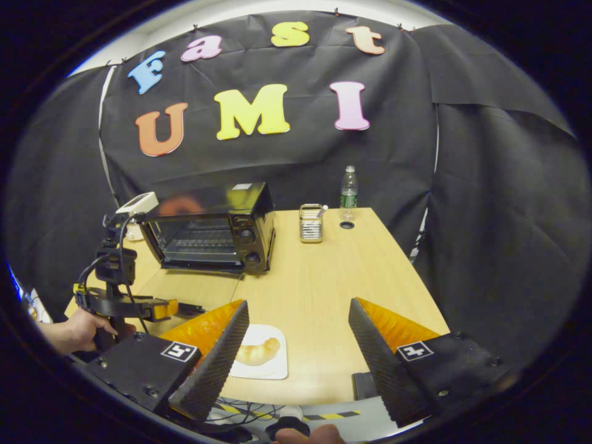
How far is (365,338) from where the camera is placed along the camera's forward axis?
0.310 feet

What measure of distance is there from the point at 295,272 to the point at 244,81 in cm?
97.1

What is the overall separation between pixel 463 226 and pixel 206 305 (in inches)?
40.49

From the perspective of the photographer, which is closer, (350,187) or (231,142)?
(350,187)

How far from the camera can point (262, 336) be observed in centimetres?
32.4

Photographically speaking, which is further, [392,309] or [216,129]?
[216,129]

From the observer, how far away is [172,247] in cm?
50.4

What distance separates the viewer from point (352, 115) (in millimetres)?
777

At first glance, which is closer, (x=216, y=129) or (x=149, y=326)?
(x=149, y=326)

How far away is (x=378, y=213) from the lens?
1.002 metres

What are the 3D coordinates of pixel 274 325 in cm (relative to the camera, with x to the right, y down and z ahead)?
(-4.4, 24.0, 35.3)

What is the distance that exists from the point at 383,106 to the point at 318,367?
1108 millimetres

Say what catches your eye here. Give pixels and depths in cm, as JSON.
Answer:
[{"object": "golden croissant", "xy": [256, 352], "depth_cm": 26.8}]

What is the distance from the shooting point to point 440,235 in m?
0.834

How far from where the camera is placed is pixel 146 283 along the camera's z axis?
1.450 ft

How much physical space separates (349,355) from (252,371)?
18.0 centimetres

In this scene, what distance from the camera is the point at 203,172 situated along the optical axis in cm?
88.9

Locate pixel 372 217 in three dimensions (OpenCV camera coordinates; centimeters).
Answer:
(30.6, -1.9, 74.9)
